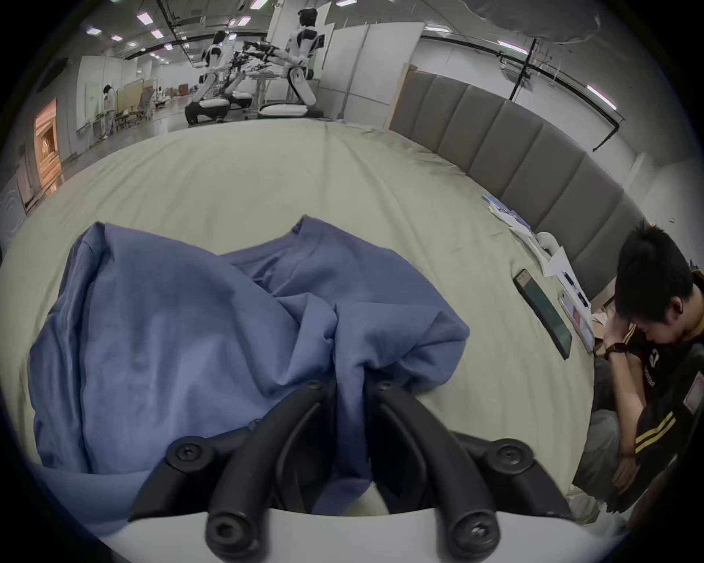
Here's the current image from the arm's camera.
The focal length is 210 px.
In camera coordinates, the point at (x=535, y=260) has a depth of 347 millimeters.
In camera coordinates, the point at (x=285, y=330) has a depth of 108 millimeters.
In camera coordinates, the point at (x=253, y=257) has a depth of 138 millimeters.
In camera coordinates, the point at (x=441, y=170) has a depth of 528 millimeters.
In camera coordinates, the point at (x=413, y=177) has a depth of 402 millimeters.
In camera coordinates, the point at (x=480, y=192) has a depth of 525 millimeters.
